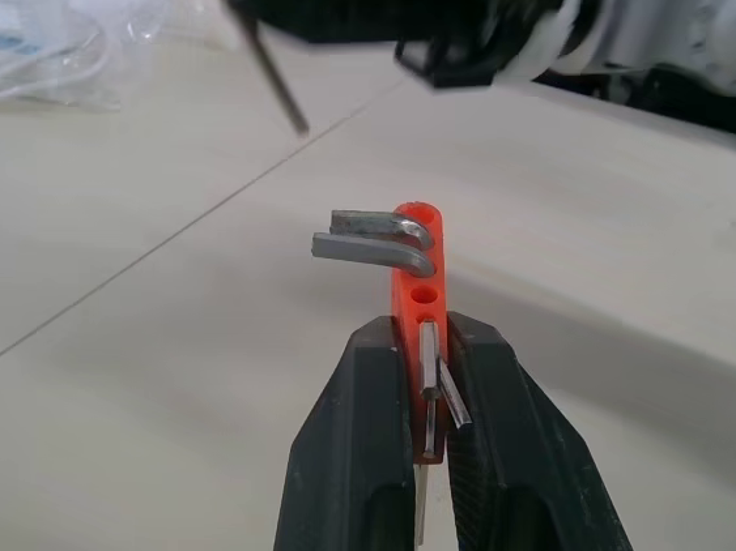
Please report the distance between the lens and the spot at column 522, row 293.
1) 183 millimetres
2) 318 millimetres
3) 105 millimetres
4) 60 millimetres
=> 2
How far from the camera would you say the spot at column 94, row 114 is?
1) 445 millimetres
2) 99 millimetres
3) 944 millimetres
4) 209 millimetres
=> 1
Is the distance from the camera to the spot at column 195, row 238 greater than the distance to the spot at column 340, row 392?
1) No
2) Yes
=> 2
Is the spot at column 55, row 95 in front of the spot at column 21, row 366, as seen from the camera?
1) Yes
2) No
=> 2
